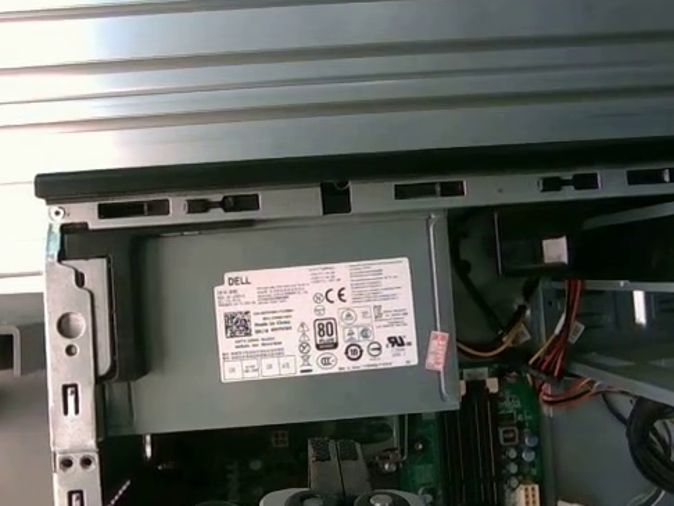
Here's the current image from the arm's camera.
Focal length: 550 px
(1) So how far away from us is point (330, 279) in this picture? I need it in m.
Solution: 0.216m.
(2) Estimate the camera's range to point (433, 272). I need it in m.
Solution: 0.220m.
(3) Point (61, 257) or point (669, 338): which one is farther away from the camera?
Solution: Point (669, 338).
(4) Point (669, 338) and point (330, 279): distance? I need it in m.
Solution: 0.281m.
